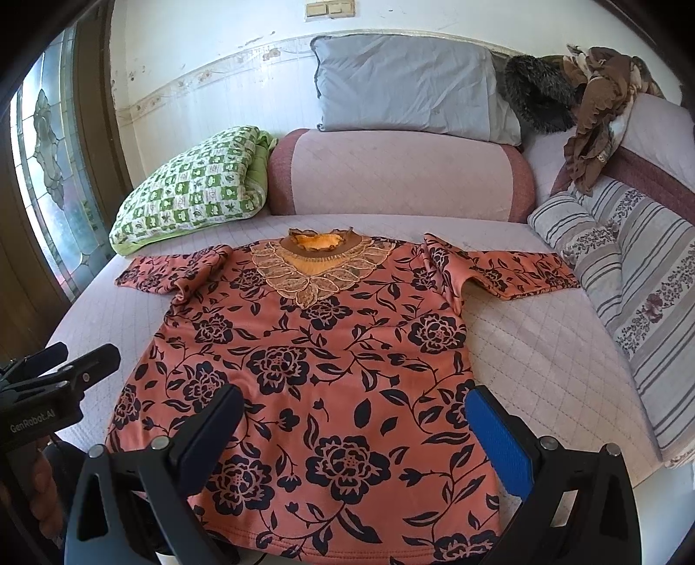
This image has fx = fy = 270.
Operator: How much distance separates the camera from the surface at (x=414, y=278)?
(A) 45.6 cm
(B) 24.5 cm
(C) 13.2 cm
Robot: (A) 45.6 cm
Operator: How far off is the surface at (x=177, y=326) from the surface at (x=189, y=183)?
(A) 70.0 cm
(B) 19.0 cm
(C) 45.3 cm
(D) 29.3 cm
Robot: (C) 45.3 cm
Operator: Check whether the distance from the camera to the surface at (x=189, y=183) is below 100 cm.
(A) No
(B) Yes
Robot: (B) Yes
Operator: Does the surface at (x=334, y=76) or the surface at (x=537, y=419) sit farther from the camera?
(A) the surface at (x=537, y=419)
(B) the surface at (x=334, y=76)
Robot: (B) the surface at (x=334, y=76)
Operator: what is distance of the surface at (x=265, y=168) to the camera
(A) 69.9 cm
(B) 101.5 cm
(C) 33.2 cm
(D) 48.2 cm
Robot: (A) 69.9 cm
